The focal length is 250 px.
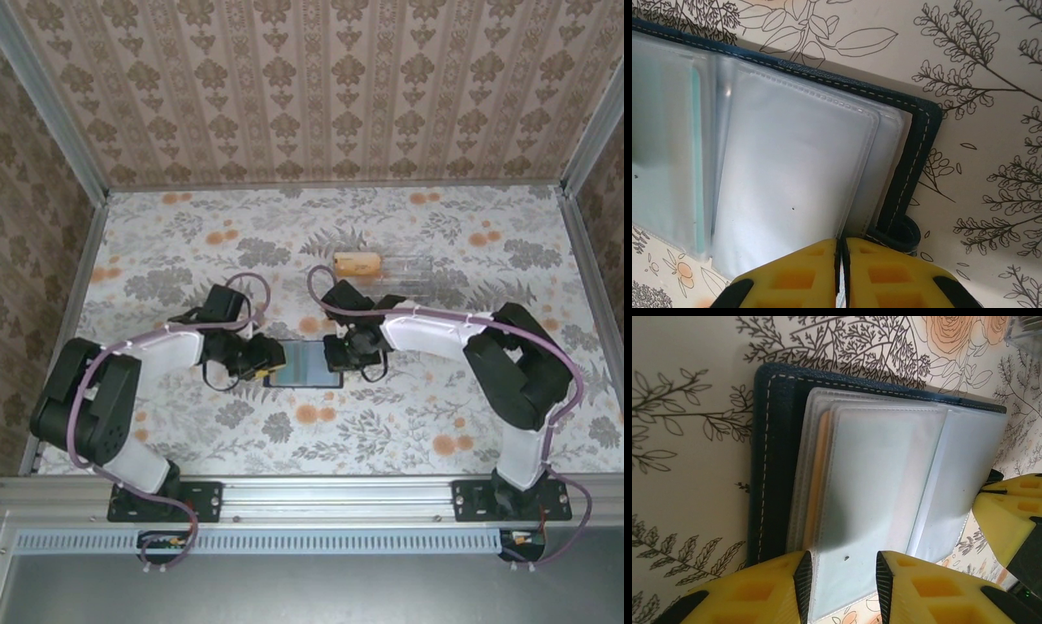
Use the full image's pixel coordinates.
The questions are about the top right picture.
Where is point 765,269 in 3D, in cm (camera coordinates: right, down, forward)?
(-2.0, 3.2, 6.8)

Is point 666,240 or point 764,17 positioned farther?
point 666,240

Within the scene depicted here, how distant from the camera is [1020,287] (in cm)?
8.7

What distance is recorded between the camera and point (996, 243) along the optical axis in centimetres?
8.5

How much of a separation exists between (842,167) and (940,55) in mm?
46

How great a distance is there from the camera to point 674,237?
0.404 feet

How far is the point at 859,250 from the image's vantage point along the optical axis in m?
0.079

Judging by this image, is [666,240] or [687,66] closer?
[687,66]

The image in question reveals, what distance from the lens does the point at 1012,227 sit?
82 mm

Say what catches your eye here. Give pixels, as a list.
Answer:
- clear sleeve (791, 185)

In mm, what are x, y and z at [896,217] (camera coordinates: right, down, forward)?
(20, 22, 87)

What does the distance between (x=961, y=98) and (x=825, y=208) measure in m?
0.058

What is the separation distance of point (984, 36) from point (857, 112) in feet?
0.140

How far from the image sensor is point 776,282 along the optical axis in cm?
6.6

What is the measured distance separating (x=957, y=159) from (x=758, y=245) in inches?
3.44

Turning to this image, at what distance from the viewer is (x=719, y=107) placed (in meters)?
0.098

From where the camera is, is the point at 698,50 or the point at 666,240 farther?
the point at 666,240

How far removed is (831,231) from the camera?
0.092 m
